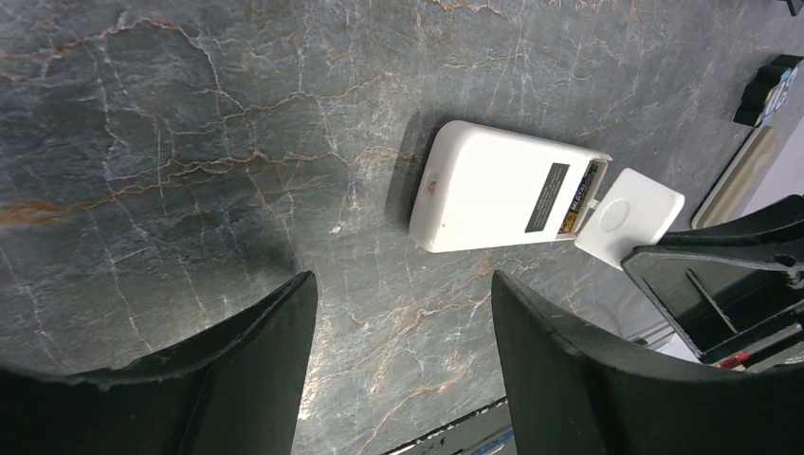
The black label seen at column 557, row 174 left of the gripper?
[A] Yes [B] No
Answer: [B]
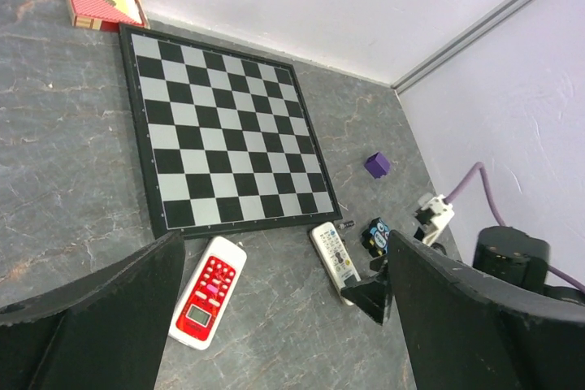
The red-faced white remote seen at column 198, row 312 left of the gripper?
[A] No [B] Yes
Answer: [B]
